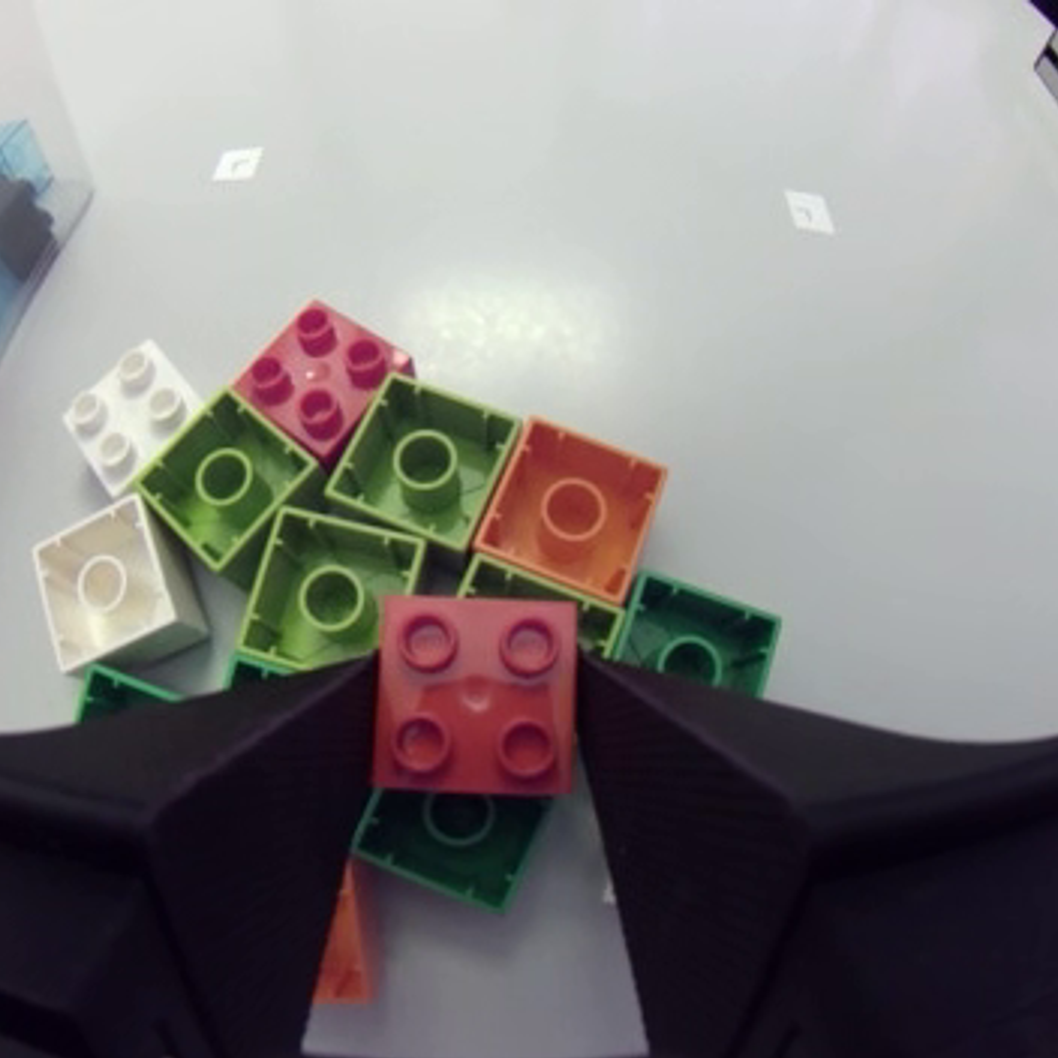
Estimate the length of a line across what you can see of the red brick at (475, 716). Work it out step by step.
Real span ≈ 3.2 cm
Edges: (472, 796), (480, 600)
Apparent span = √((480 − 472)² + (796 − 600)²) = 196 px
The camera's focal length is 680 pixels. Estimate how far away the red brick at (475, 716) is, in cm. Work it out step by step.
Distance from the camera = focal length × real span ÷ apparent span = 680 × 3.2 ÷ 196 = 11.1 cm
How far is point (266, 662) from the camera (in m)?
0.124
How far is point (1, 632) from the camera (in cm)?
14.9
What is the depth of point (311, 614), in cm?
13.0
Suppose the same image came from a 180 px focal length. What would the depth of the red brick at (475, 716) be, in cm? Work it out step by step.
Distance from the camera = focal length × real span ÷ apparent span = 180 × 3.2 ÷ 196 = 2.9 cm
